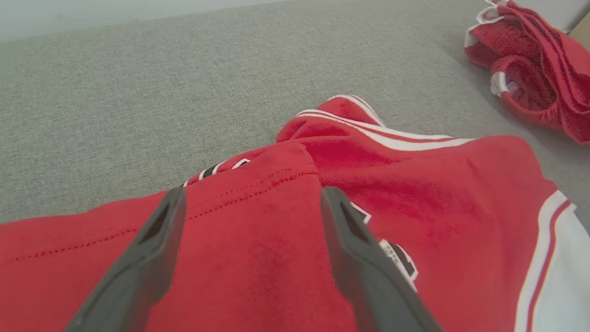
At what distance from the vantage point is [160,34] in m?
0.29

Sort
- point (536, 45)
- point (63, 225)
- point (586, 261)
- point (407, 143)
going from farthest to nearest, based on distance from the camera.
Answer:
point (536, 45) → point (586, 261) → point (407, 143) → point (63, 225)

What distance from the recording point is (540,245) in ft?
0.72

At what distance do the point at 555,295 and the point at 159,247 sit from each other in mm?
234

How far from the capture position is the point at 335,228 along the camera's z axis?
3.59 inches

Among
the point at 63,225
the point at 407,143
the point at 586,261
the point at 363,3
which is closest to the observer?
the point at 63,225

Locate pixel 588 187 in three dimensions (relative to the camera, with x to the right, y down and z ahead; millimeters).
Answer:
(223, 17, 283)

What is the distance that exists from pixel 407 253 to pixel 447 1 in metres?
0.41

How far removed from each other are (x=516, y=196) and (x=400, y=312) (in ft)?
0.63

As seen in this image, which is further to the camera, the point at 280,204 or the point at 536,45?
the point at 536,45

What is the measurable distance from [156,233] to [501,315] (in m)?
0.18

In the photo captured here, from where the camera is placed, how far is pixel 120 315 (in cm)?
6.1

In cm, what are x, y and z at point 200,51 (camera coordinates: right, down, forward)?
(-7.9, -9.7, 27.8)

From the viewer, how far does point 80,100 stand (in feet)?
0.70

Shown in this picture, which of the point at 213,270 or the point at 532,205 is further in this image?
the point at 532,205

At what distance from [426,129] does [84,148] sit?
0.784ft

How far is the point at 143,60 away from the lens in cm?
25.6

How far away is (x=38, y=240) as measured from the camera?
12.0 cm

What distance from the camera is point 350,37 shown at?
0.34 metres

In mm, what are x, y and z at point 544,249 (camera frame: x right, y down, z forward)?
(147, 49, 219)

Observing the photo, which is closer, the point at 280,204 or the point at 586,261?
the point at 280,204

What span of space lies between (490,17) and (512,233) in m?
0.20

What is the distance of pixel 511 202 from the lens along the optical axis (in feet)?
0.73
